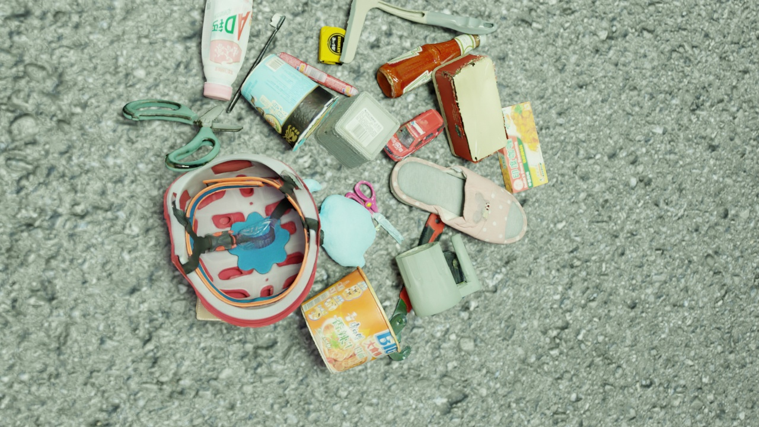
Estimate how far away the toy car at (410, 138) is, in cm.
91.6
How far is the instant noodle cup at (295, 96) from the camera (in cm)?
83.3
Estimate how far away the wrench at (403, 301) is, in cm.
95.1
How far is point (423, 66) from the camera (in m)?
0.897
